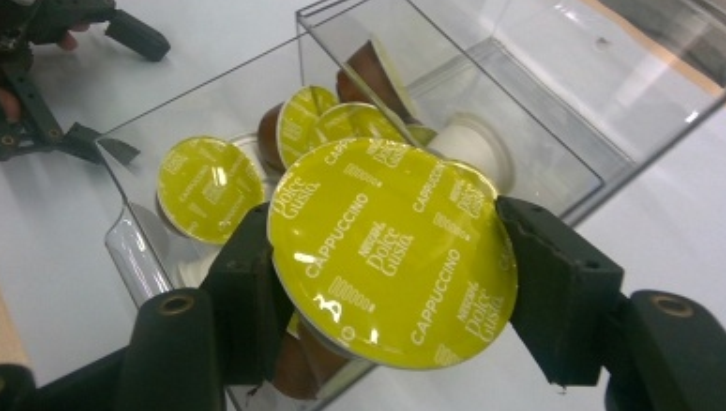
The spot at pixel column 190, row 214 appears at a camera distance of 0.179 m.
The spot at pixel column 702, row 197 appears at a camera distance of 0.294 m.
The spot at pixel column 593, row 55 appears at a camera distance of 0.350 m.
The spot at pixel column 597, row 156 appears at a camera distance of 0.303 m.
